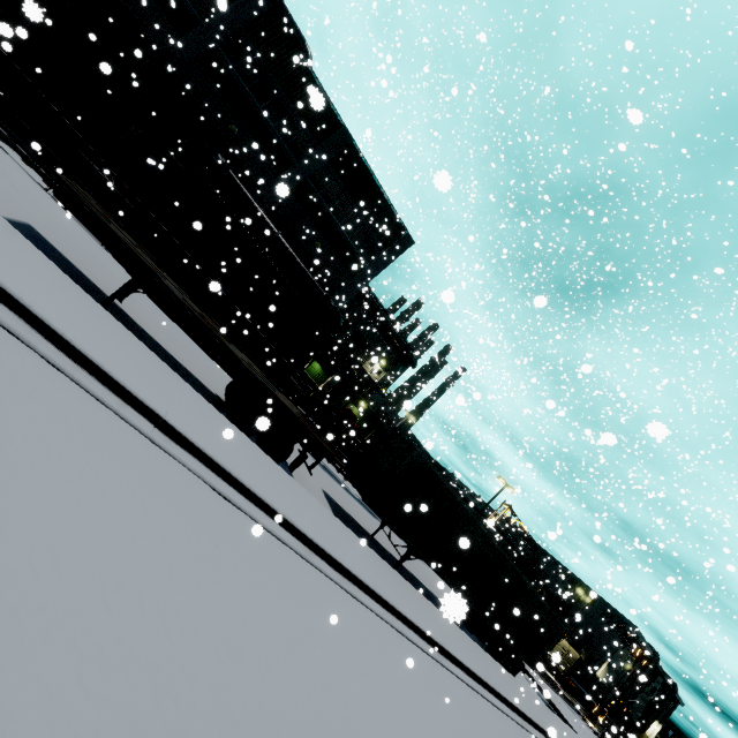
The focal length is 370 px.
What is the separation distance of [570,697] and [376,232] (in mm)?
53539

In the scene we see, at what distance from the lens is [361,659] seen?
6152 millimetres

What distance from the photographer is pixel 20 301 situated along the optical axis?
198 inches

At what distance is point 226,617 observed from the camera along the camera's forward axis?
13.5ft

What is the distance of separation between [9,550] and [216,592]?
221cm

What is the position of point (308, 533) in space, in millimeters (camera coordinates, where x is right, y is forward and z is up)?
(-1270, 7742, -3448)

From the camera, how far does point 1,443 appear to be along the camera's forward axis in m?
3.35

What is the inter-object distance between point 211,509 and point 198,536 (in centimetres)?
89

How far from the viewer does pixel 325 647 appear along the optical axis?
546 cm

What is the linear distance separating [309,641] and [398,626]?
4631 mm

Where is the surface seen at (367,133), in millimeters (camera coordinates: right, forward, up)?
(-43, 9242, 5906)

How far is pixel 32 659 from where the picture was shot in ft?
7.61

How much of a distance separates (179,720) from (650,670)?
10017 centimetres

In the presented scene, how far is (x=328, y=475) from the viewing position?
18484 mm

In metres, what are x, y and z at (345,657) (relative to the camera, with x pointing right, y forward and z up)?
(-0.37, 5.72, -4.48)

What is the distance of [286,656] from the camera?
449 cm

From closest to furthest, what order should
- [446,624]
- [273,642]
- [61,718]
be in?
[61,718], [273,642], [446,624]

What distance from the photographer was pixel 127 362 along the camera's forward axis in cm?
658

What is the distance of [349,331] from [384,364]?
669cm

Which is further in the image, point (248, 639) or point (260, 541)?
point (260, 541)

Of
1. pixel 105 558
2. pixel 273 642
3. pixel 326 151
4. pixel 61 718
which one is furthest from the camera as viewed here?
pixel 326 151

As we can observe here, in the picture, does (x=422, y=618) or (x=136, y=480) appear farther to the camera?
(x=422, y=618)

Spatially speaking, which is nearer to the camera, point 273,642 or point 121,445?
point 273,642
